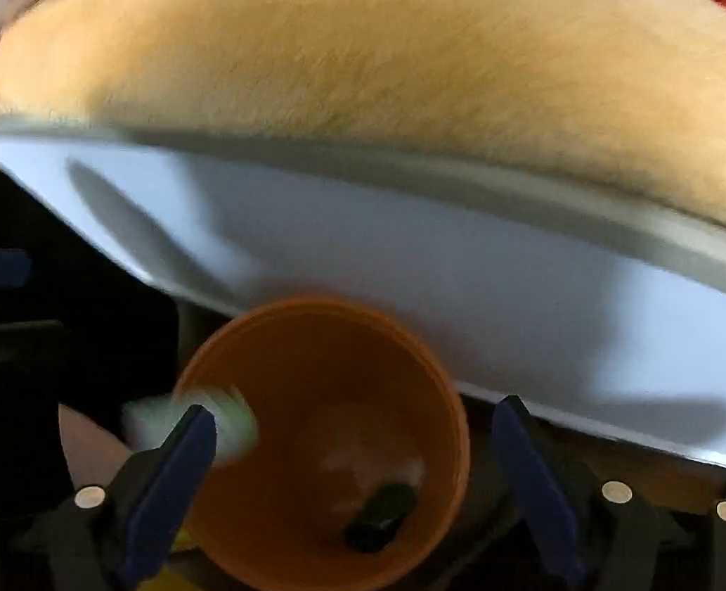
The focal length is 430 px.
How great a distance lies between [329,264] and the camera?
33.4cm

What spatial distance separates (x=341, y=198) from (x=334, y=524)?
0.393 metres

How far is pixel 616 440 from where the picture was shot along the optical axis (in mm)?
447

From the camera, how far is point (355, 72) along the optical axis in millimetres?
143

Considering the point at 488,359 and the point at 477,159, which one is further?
the point at 488,359

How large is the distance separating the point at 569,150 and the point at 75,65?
0.866 feet

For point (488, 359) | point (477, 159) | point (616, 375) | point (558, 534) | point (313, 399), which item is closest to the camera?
point (558, 534)

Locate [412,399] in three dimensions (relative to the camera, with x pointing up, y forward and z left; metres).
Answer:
(-0.101, 0.411, -0.048)

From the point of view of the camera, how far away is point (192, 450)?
9.6cm

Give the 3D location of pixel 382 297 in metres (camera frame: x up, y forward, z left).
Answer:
(-0.001, 0.351, -0.016)

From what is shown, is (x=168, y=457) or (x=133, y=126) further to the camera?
(x=133, y=126)

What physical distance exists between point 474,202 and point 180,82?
14.7 cm

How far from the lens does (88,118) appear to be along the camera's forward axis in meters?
0.204

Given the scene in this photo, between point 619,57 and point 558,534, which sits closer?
point 558,534

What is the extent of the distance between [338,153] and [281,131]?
0.027m

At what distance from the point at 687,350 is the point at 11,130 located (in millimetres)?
544

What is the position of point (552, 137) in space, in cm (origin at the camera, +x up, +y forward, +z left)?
(5.3, 12.8, -6.4)

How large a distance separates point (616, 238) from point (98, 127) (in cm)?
28.6

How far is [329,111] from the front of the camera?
0.516 ft

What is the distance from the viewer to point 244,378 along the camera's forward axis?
0.405 metres

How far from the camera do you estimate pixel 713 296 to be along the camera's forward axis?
0.179 m

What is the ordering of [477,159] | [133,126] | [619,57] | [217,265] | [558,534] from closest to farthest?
[558,534], [619,57], [477,159], [133,126], [217,265]

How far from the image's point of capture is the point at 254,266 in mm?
397
